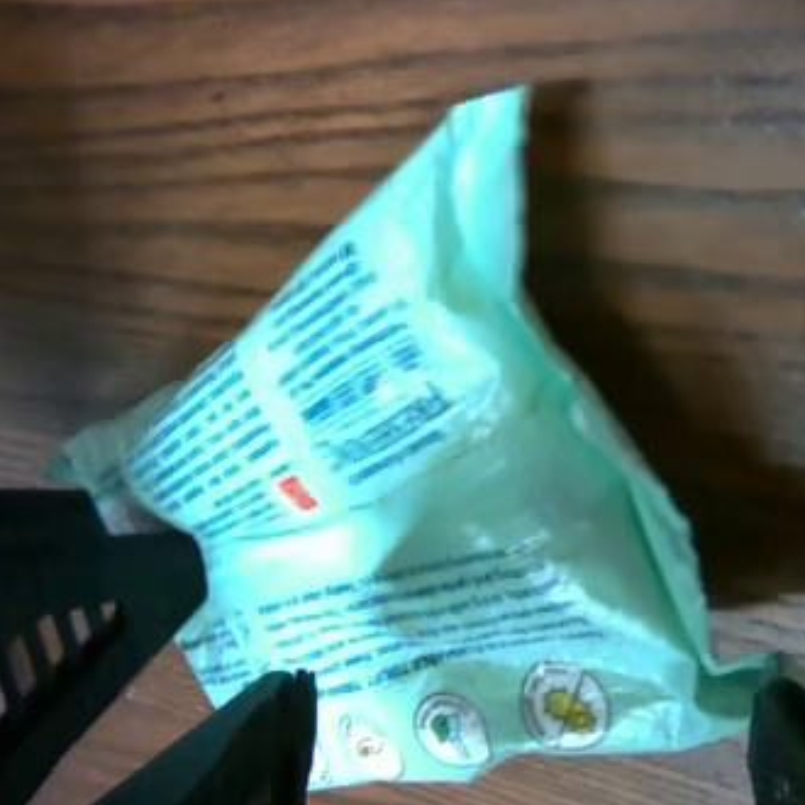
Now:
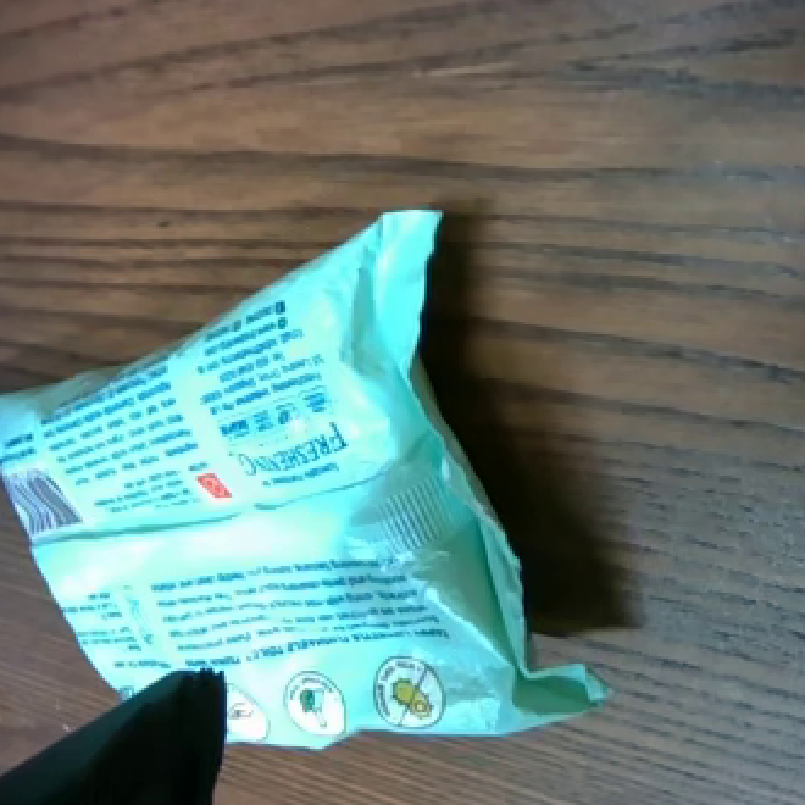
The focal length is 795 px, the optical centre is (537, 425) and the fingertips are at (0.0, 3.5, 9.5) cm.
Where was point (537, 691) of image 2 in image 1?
[726, 688]
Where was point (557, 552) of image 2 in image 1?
[719, 483]
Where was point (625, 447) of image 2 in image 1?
out of view
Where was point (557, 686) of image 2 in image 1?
[751, 680]
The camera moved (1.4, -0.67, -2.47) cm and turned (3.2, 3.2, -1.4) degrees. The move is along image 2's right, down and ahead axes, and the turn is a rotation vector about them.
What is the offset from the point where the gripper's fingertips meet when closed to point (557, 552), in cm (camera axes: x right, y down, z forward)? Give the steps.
In image 1: (719, 483)
Lens distortion: small
With the camera's turn undone = (719, 483) rotated by (-3.2, -3.2, 1.4) degrees = (672, 531)
Parallax in x = 672 − 557 = 115 px
Pixels from centre = 672 − 537 = 135 px
Depth = (focal length × move right − pixels from centre × move ahead) ÷ parallax = (795 × 1.4 − 135 × (-2.47)) ÷ 115 = (1113 − (-333.45)) ÷ 115 = 1446.45 ÷ 115 = 12.6 cm
Right of the camera = (x − centre x) × depth ÷ focal length = (557 − 537) × 12.6 ÷ 795 = 0.3 cm
Down from the camera = (y − centre y) × depth ÷ focal length = (552 − 425) × 12.6 ÷ 795 = 2.0 cm
From the fingertips = (right, down, depth) − fingertips = (0.3, 2.0, 12.6) − (0.0, 3.5, 9.5) = (0.3, -1.5, 3.1) cm
Between the fingers? no
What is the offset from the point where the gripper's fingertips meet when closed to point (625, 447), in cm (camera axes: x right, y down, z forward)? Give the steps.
In image 1: out of view, so can't triangulate
Depth by eye ≈ 11.9 cm
Right of the camera = (x − centre x) × depth ÷ focal length = (625 − 537) × 11.9 ÷ 795 = 1.3 cm
Down from the camera = (y − centre y) × depth ÷ focal length = (447 − 425) × 11.9 ÷ 795 = 0.3 cm
From the fingertips = (right, down, depth) − fingertips = (1.3, 0.3, 11.9) − (0.0, 3.5, 9.5) = (1.3, -3.2, 2.4) cm
Between the fingers? no
